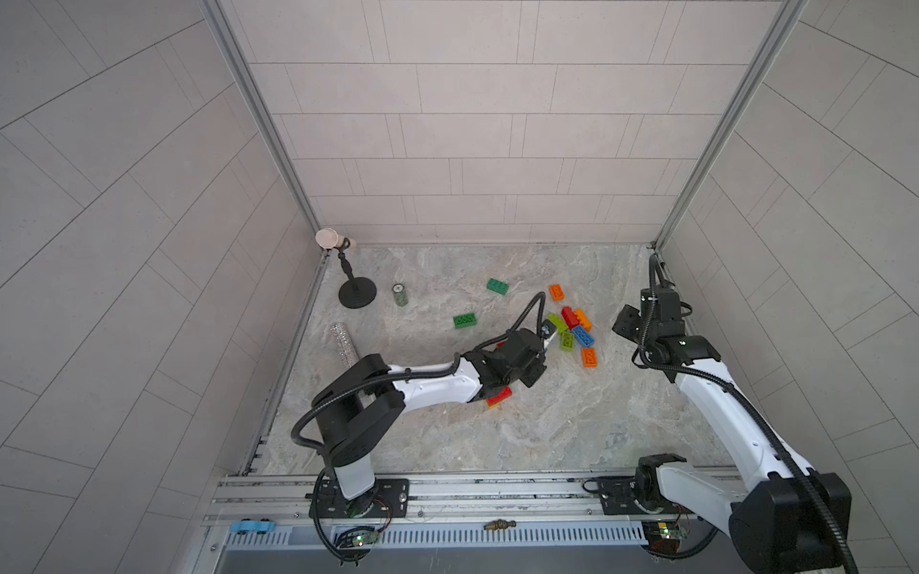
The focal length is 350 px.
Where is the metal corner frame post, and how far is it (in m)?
(788, 14), 0.722 m
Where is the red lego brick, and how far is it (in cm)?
(573, 321), 98.8 cm
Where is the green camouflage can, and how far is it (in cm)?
(399, 290), 100.8 cm
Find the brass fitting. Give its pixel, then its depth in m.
(499, 525), 0.694 m
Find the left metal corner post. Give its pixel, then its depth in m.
(218, 11), 0.720 m
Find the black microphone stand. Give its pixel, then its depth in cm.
(358, 293), 106.6 cm
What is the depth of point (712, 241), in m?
0.994
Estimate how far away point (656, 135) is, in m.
0.950
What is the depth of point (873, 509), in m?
0.594
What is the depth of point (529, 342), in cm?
64.8
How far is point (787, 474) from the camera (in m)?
0.404
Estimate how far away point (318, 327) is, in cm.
100.0
